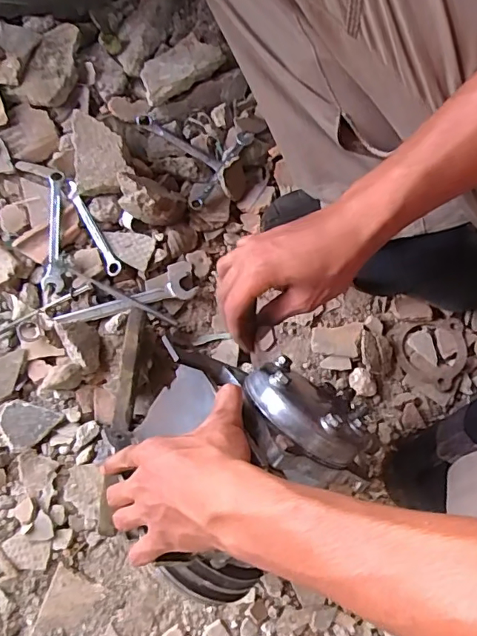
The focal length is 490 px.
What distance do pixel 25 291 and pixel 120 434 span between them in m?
0.236

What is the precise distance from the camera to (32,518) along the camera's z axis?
513 mm

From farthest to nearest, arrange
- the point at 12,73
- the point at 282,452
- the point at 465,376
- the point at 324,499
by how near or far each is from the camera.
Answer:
1. the point at 12,73
2. the point at 465,376
3. the point at 282,452
4. the point at 324,499

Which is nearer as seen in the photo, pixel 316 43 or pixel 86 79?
pixel 316 43

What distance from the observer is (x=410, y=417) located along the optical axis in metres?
0.559

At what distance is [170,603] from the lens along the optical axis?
19.86 inches

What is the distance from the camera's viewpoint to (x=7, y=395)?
55.3 cm

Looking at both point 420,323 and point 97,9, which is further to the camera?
point 97,9

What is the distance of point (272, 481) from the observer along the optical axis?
0.284m

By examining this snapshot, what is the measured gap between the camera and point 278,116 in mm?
460

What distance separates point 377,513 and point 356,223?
7.78 inches

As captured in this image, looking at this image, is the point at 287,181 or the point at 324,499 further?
the point at 287,181

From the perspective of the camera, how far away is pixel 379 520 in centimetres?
24.3

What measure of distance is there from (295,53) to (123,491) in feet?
1.201

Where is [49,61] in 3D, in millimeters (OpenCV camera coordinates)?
(-243, -328, 634)

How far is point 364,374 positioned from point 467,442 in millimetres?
126

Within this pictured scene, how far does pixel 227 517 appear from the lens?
0.935 feet

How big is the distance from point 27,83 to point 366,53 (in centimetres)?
45.5

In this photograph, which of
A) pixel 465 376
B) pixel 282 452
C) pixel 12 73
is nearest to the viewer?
pixel 282 452

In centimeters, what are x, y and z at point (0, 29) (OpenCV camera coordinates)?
(-31.7, -38.5, 65.9)

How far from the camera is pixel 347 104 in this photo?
40.7 centimetres

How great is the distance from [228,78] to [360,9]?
1.068 feet

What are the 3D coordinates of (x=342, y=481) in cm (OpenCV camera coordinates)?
(8.9, 14.1, 42.1)
